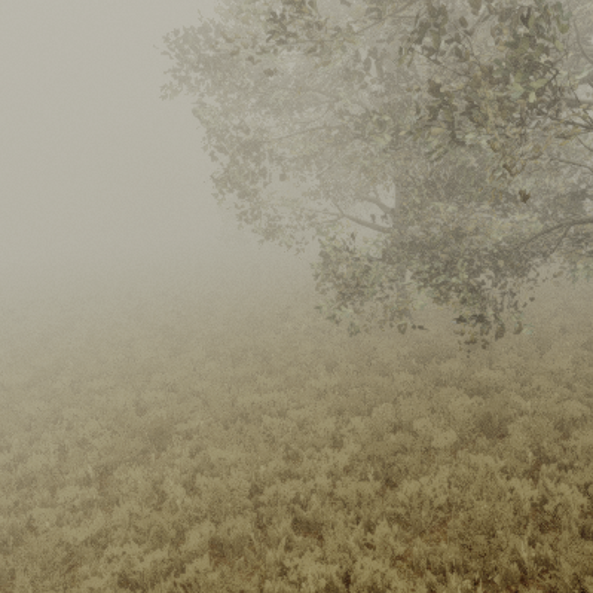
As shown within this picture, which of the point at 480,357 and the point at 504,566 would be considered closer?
the point at 504,566

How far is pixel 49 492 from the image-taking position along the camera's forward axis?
8.79 meters

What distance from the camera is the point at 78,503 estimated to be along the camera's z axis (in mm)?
8206

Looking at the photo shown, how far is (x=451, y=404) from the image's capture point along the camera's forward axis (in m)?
9.16

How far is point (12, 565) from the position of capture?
21.5ft

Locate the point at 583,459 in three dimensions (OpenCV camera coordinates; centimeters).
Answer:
(464, 260, 767)

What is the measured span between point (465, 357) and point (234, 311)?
11.2 m

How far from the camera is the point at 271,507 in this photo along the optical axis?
7.62 metres

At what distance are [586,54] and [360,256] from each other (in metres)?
6.50

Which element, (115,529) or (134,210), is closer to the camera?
(115,529)

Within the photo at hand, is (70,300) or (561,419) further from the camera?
(70,300)

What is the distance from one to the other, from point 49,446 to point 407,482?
23.4ft

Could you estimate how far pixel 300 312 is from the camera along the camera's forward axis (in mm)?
18633

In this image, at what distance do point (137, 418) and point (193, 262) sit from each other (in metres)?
30.6

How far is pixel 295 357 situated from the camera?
44.3 feet

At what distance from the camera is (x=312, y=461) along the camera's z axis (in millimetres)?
8787

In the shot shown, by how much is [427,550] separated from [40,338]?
1693cm

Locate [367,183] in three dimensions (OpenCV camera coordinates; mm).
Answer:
(2945, -4660, 18944)

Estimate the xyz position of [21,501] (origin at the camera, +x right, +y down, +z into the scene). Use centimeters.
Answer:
(-437, 323, 817)

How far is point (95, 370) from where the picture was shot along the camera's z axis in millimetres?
13743

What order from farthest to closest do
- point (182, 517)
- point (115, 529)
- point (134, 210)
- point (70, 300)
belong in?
1. point (134, 210)
2. point (70, 300)
3. point (115, 529)
4. point (182, 517)

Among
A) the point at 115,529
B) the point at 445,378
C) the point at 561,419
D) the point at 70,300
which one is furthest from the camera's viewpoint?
the point at 70,300
